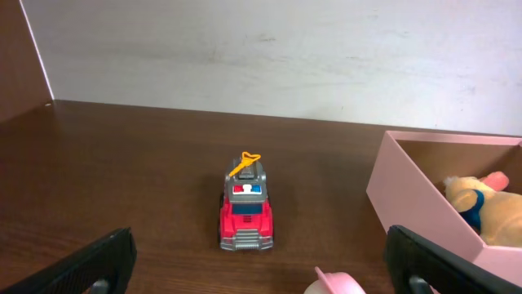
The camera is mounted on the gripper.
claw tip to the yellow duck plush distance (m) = 0.336
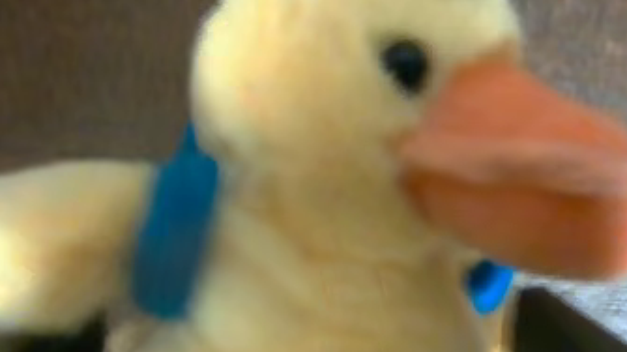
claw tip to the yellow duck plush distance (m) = 0.034
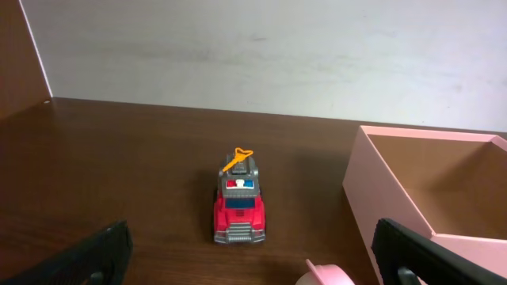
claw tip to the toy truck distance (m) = 0.190
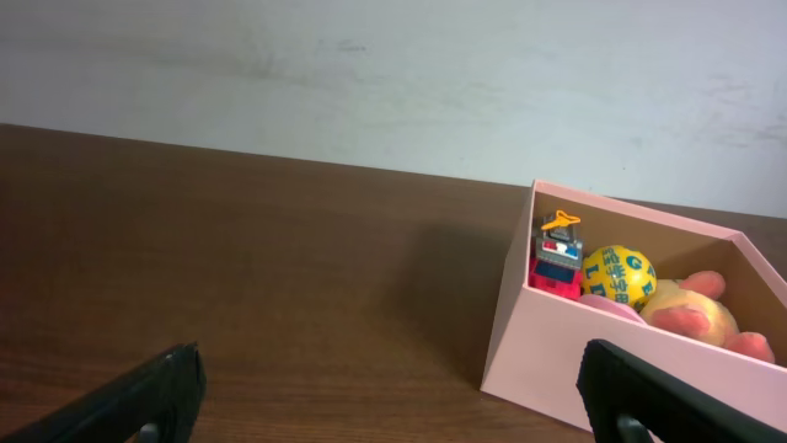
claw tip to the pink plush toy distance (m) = 0.302
